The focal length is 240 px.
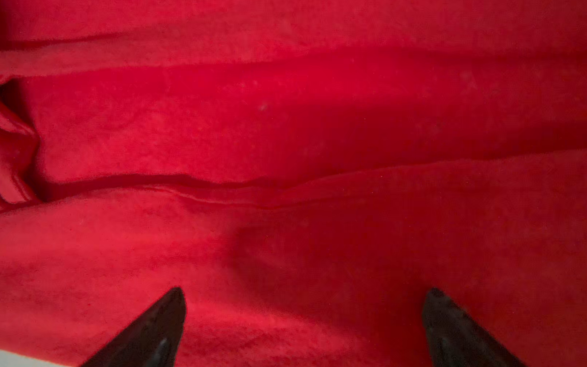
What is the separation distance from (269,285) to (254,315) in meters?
0.014

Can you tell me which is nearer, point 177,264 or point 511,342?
point 511,342

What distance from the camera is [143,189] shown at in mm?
120

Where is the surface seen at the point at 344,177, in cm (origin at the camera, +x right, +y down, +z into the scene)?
(2.1, -0.3, 10.2)

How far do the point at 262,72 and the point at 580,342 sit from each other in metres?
0.156

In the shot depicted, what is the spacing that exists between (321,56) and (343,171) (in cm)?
4.6

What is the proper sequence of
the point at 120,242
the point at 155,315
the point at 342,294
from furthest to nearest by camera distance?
the point at 120,242 → the point at 342,294 → the point at 155,315

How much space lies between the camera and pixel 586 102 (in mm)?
80

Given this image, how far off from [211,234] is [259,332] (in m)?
0.046

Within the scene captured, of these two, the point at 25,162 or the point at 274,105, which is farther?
the point at 25,162

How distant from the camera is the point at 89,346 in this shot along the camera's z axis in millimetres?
135

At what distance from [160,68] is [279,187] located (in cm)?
8.0

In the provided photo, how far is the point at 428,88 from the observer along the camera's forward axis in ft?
0.305

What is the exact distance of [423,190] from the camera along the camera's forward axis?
0.097 m

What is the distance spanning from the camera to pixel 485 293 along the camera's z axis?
0.303 ft

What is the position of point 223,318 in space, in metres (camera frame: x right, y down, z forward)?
(-0.032, 0.057, 0.117)

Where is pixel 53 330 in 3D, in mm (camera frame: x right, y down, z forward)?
(-127, 73, 140)

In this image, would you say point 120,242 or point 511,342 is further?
point 120,242

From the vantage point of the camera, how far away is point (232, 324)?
0.116 m

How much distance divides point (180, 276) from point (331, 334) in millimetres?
74

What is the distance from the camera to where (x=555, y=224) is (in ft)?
0.284

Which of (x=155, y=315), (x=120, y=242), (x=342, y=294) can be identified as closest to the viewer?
(x=155, y=315)

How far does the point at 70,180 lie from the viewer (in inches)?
5.47
